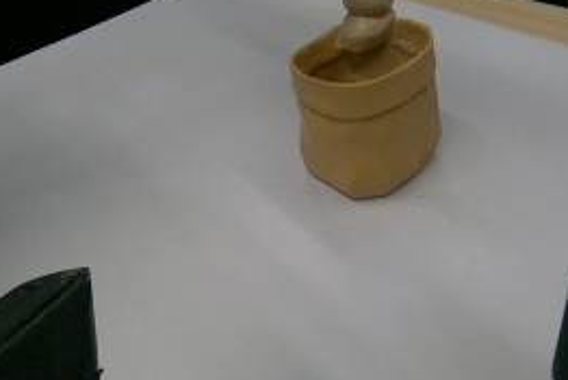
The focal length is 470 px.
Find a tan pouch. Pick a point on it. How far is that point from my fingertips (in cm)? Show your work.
Where the fingertips would meet: at (314, 275), depth ≈ 11.2 cm
Tan pouch: at (365, 90), depth ≈ 22.4 cm
Ahead = object depth - fingertip depth = 22.4 - 11.2 = 11.2 cm
Right of the fingertips ≈ 3.3 cm
Down from the fingertips ≈ -8.1 cm
Total distance = √(ahead² + right² + down²) = √(11.2² + 3.3² + (-8.1)²) = 14.2 cm
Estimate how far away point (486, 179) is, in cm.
27.6
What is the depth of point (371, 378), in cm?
20.8
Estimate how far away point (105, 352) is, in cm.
24.1
